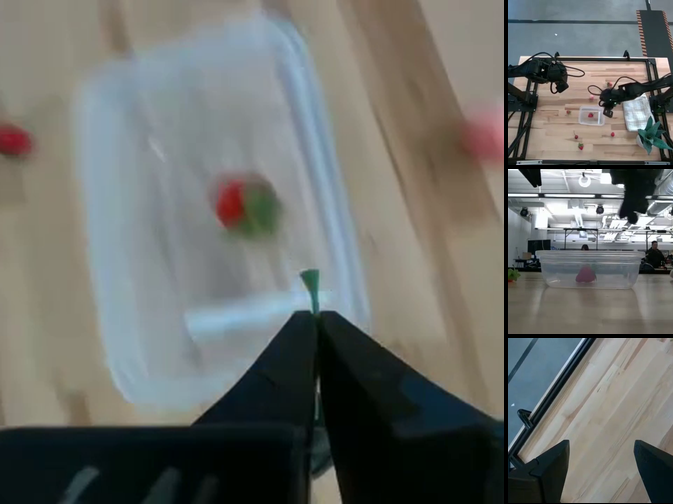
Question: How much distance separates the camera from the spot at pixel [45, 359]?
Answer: 0.285 m.

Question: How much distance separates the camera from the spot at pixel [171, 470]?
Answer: 0.037 m.

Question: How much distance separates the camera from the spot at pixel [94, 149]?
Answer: 0.239 m.

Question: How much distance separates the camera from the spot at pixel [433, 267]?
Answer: 0.236 m.

